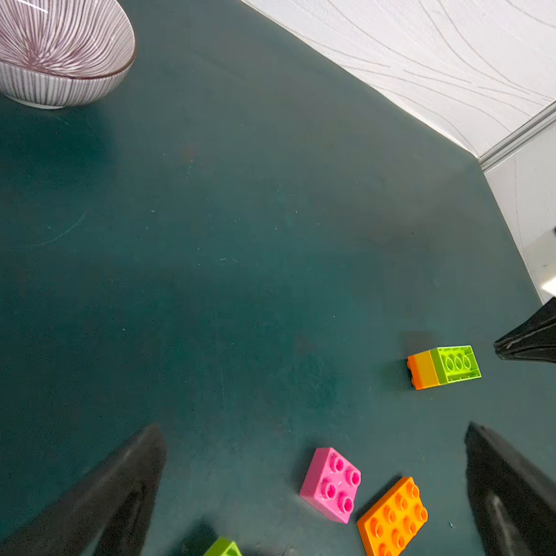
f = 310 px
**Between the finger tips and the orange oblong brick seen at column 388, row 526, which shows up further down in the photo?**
the orange oblong brick seen at column 388, row 526

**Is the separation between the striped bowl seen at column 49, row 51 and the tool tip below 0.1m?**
nope

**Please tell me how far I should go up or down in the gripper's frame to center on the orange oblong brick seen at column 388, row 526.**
0.174m down

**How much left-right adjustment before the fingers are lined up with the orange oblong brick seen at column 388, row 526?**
0.053m to the right

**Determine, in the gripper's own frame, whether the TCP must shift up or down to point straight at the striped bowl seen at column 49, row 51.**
up

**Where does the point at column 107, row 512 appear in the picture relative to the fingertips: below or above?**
below

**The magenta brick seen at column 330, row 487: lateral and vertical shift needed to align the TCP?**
0.008m to the right and 0.126m down

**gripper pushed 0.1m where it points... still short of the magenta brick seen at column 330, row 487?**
nope

